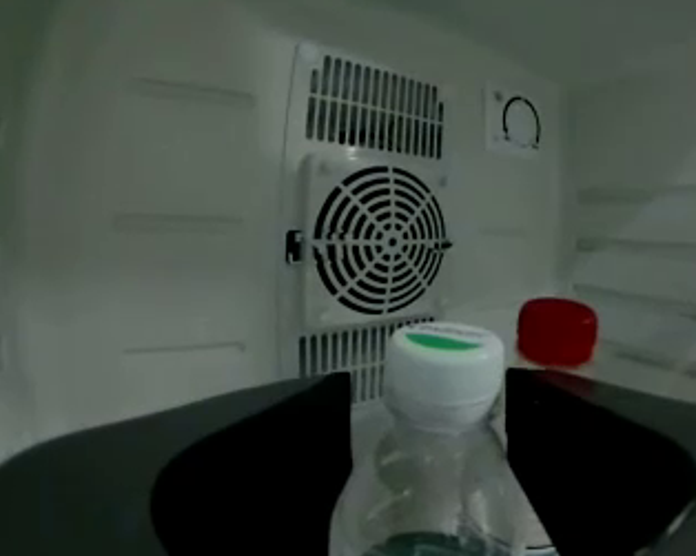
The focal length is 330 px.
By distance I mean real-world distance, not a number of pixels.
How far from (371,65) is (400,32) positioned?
0.097 ft

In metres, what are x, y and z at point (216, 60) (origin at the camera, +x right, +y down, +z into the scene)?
(-0.067, -0.098, 0.138)

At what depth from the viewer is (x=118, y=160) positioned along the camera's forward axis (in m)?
0.134

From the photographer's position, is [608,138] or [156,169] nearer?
[156,169]

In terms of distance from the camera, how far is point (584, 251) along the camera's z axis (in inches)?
8.95

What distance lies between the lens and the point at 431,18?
0.510ft

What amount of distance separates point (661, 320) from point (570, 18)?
215 millimetres

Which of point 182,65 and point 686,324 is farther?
point 686,324

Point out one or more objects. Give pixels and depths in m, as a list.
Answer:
- fridge [171,184]: 0.145 m
- fan grille [380,240]: 0.177 m
- red cap [559,331]: 0.113 m

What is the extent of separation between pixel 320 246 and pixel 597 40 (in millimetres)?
215

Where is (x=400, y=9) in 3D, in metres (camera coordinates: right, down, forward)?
(0.023, -0.150, 0.151)

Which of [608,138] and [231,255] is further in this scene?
[608,138]

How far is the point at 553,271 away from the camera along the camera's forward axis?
24.6cm

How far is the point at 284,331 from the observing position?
0.583ft

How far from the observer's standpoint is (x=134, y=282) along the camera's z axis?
14.7 centimetres

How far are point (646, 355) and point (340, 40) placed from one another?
295 millimetres

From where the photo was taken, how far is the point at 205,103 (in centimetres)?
14.1

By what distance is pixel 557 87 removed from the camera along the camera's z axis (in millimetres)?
210
